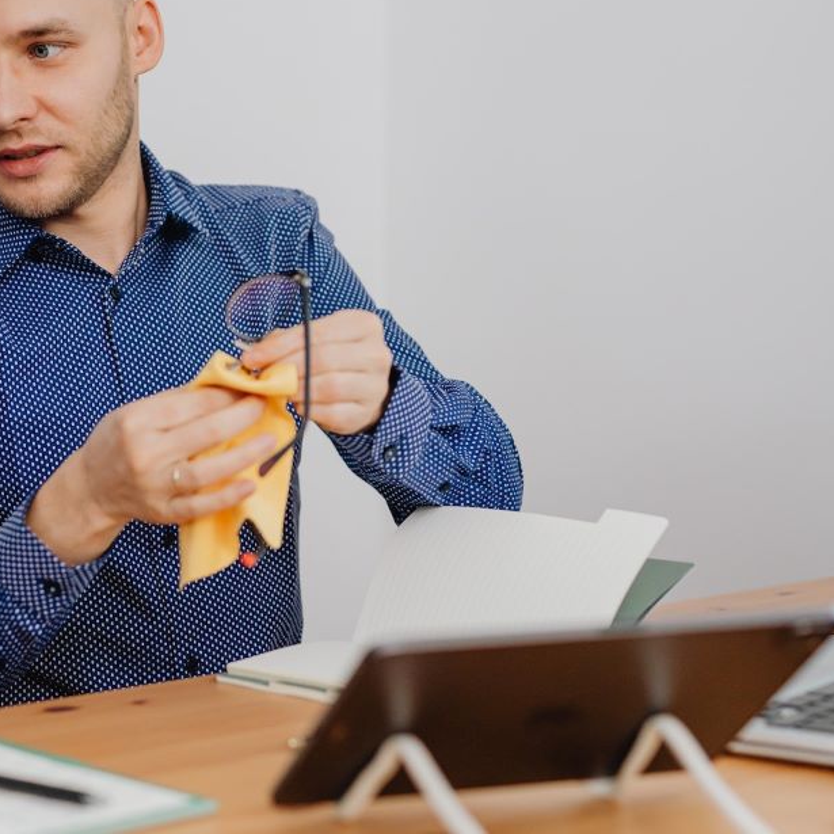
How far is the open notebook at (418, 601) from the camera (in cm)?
134.0
